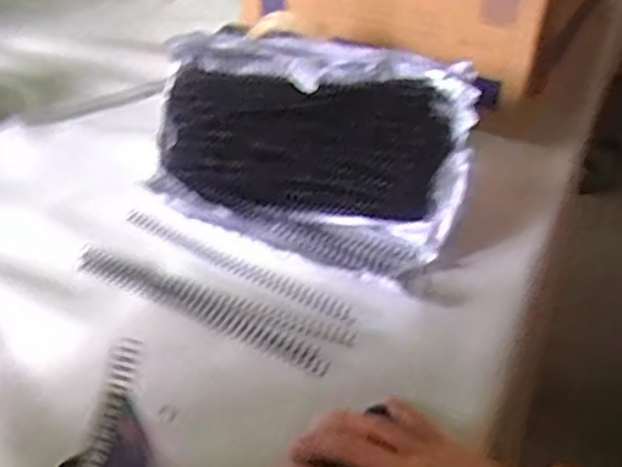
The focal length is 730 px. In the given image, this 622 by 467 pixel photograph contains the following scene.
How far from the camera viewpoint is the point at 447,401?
51.6cm

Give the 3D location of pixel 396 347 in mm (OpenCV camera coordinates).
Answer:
(62, 83, 537)

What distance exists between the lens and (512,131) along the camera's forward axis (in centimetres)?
74.2

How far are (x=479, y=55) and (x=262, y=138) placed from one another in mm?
243

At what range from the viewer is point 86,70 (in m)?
0.841

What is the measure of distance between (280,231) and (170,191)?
0.335ft

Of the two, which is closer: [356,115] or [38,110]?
[356,115]

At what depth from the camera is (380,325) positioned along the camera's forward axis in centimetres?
54.7

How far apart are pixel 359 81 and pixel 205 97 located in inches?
5.46

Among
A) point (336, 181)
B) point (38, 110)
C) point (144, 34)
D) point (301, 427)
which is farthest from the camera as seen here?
point (144, 34)

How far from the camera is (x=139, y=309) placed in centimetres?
55.6

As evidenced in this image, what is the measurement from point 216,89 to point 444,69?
0.659 feet

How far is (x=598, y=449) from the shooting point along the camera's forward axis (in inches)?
54.18

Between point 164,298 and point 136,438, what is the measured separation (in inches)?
9.43

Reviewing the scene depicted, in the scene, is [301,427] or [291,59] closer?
[301,427]

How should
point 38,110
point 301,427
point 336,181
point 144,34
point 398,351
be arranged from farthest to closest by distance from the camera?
point 144,34
point 38,110
point 336,181
point 398,351
point 301,427

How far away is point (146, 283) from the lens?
0.580 metres

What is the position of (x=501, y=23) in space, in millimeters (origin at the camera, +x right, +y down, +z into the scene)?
(174, -193, 675)

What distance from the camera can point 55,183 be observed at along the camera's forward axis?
671 mm

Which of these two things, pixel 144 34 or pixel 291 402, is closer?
pixel 291 402

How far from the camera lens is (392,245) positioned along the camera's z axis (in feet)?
2.012

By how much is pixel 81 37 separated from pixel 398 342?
24.06 inches

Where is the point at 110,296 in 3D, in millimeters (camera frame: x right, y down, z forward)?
(-157, 49, 567)
